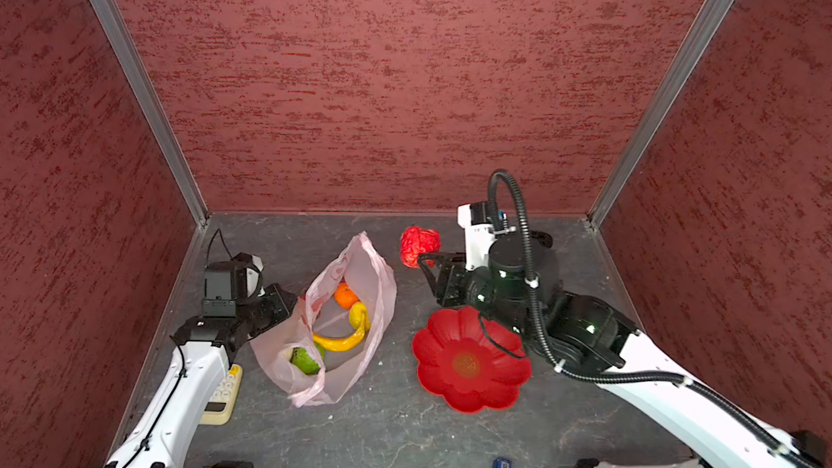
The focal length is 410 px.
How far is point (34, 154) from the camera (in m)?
0.67
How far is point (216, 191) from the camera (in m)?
1.21
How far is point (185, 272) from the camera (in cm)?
115.7
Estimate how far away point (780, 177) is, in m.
0.70
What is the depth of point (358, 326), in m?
0.94
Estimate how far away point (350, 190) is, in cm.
120.3
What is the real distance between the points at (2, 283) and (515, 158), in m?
1.09
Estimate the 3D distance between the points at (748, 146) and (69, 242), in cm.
125.3
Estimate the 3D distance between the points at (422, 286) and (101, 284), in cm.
71.7
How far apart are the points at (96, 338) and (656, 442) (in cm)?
114.6
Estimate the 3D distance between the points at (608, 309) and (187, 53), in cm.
94.6
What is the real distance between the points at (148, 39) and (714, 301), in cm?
129.7
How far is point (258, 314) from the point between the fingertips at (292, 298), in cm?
14.2
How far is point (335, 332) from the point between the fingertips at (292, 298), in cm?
17.6
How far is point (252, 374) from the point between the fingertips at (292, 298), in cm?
21.9
